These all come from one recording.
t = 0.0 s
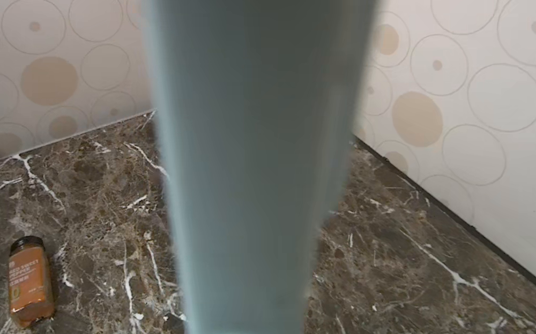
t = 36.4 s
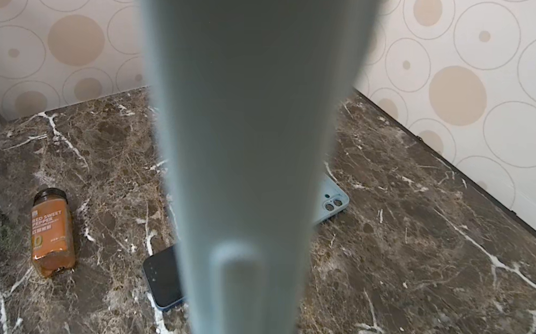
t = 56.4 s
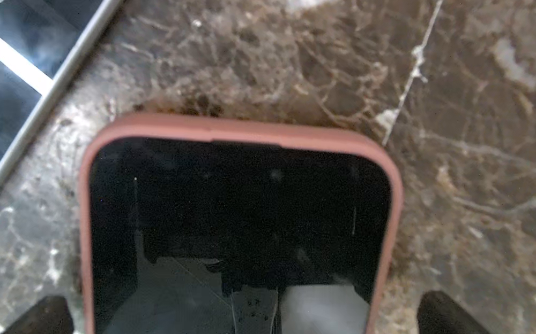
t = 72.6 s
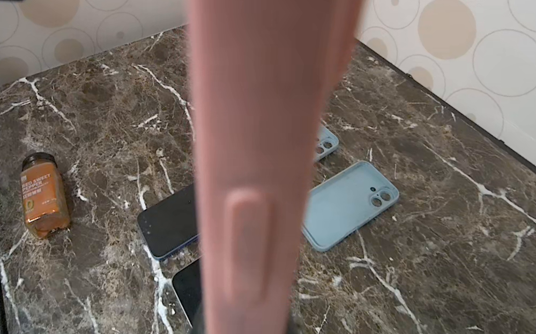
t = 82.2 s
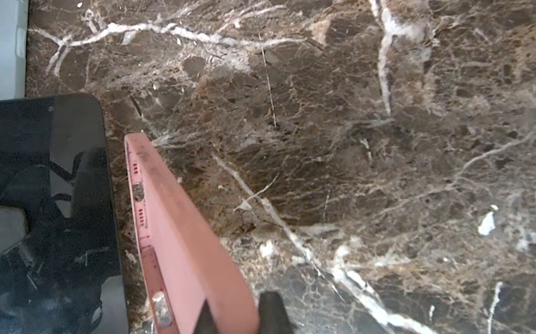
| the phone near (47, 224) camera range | 20.0 cm |
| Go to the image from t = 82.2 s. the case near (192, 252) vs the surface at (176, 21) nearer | The case near (192, 252) |
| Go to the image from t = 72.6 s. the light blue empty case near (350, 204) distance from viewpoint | 52.4 cm |
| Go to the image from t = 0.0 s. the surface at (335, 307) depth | 54.3 cm |
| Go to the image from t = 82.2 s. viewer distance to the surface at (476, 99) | 19.3 cm |
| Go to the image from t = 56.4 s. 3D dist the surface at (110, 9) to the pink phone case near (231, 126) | 3.5 cm |
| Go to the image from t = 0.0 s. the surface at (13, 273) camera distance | 47.3 cm |
